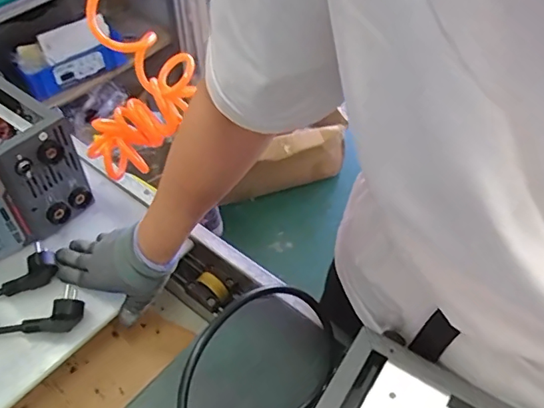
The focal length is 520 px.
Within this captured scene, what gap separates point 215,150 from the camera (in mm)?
461

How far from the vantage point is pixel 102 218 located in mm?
720

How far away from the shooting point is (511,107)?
0.216m

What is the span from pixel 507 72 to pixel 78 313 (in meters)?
0.529

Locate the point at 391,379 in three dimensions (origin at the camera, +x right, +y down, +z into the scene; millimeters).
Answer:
(93, 137, 400)

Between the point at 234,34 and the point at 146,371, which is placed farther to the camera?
the point at 146,371

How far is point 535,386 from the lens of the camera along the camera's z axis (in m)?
0.366

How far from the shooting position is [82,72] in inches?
58.39

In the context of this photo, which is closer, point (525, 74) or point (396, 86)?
point (525, 74)

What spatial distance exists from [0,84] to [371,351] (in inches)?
22.77

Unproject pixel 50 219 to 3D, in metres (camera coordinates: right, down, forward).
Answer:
(-0.293, 0.021, 0.676)

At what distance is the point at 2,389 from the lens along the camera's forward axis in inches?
22.18

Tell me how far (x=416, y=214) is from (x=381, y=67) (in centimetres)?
8.4

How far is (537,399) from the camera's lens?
1.212 feet

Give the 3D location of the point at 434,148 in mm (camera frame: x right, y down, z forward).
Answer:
(75, -25, 242)

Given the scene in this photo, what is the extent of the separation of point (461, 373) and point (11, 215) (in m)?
0.545

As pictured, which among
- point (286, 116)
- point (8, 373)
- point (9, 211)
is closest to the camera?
point (286, 116)

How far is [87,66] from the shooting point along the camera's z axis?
1487mm

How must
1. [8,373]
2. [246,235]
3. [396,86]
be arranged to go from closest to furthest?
1. [396,86]
2. [8,373]
3. [246,235]

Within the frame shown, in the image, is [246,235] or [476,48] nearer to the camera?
[476,48]

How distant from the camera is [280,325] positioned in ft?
1.974

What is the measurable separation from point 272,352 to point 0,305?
0.339m

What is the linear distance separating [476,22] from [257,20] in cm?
11.3
